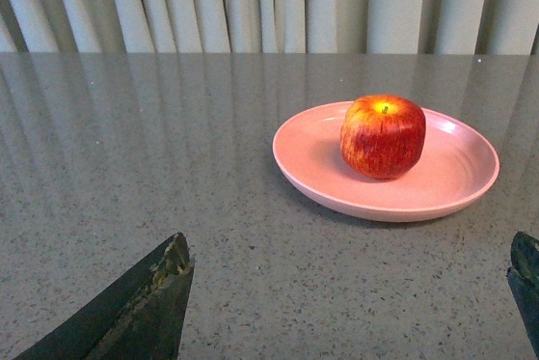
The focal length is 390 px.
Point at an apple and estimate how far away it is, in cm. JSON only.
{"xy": [382, 136], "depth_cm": 29.5}
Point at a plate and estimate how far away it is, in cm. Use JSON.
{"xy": [454, 181], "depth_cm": 32.9}
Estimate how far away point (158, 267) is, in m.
0.081
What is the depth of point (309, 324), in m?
0.213
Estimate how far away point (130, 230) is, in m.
0.284
